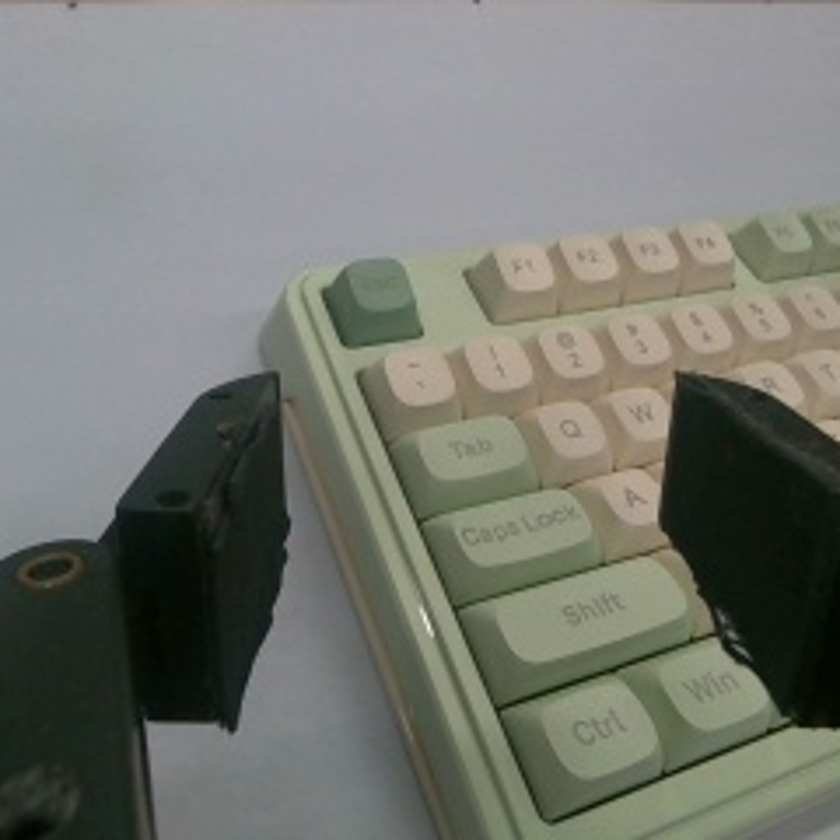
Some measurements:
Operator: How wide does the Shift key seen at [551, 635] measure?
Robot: 16 mm.
